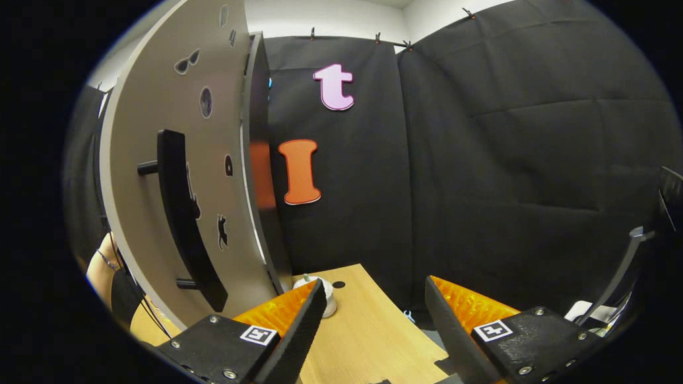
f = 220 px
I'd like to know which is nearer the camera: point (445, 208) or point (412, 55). point (445, 208)
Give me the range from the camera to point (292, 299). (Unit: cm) 11.6
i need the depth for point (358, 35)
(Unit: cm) 109.5
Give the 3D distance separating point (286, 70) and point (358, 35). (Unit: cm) 70.3
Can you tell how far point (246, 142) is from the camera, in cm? 43.1
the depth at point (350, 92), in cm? 99.7
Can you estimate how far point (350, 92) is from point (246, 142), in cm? 77.9
